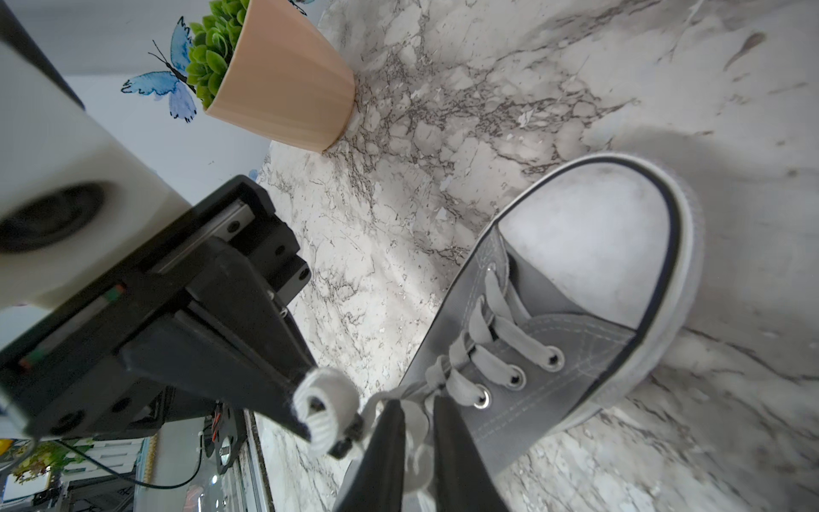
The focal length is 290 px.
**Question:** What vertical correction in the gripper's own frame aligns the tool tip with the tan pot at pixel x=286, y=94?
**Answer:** Move 9.3 centimetres up.

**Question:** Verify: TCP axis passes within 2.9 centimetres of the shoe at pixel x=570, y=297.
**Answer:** Nope.

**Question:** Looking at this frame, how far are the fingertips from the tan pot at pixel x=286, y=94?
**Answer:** Distance is 29.9 centimetres.

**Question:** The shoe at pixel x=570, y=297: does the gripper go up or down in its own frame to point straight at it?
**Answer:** Move up.

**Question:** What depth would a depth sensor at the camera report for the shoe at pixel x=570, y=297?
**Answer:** Roughly 10.9 centimetres from the viewpoint.

